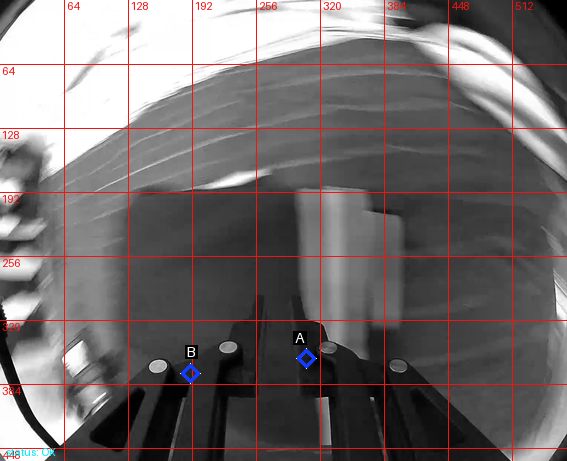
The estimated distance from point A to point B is 0.04 m.
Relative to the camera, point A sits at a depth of 0.08 m.
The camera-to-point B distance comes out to 0.07 m.
